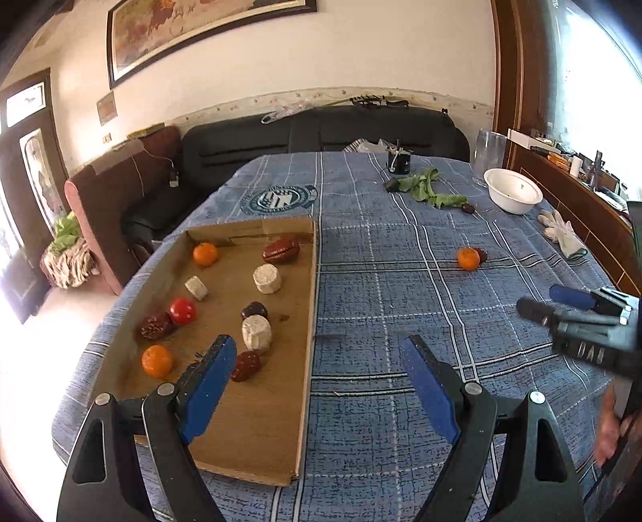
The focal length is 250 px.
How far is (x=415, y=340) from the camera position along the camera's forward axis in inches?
4.00

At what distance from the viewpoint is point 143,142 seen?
114.4 cm

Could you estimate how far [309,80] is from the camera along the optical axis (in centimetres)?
122.7

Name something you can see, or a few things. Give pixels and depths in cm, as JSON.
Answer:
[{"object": "black sofa", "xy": [321, 137], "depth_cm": 123.7}, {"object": "cardboard tray", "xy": [281, 434], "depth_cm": 15.9}, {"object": "red tomato", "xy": [183, 310], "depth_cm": 22.9}]

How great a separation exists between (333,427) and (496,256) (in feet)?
1.062

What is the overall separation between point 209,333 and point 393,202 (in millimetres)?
376

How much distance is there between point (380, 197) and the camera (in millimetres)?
455

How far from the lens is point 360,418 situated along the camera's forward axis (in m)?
0.168

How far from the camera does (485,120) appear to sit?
115.6cm

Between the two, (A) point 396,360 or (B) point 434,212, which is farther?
(B) point 434,212

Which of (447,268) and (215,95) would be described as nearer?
(447,268)

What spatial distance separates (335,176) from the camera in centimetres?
54.8

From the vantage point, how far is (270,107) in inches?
53.42

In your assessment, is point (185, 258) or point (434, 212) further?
point (434, 212)

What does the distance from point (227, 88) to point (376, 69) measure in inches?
39.57

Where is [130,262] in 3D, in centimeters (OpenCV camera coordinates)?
(-121.2, -5.3, 123.8)

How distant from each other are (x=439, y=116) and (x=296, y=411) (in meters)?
1.542

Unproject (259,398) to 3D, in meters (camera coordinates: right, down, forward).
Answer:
(-0.050, 0.107, 0.182)
